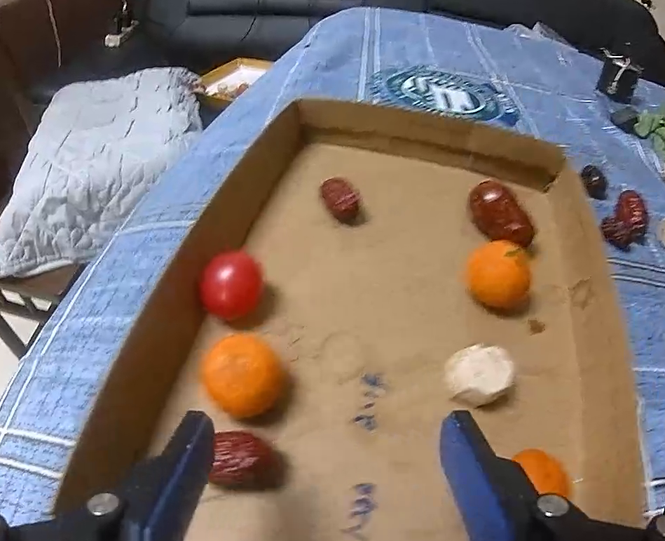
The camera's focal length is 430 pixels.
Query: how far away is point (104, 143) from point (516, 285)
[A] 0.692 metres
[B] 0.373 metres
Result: A
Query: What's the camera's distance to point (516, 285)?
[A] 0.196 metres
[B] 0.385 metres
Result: A
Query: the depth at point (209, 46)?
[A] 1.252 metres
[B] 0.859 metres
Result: A
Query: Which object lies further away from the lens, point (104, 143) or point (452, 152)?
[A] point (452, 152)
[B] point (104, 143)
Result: B
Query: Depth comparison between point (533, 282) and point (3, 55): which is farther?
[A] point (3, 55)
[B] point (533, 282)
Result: A
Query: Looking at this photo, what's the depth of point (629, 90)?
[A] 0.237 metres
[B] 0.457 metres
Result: B
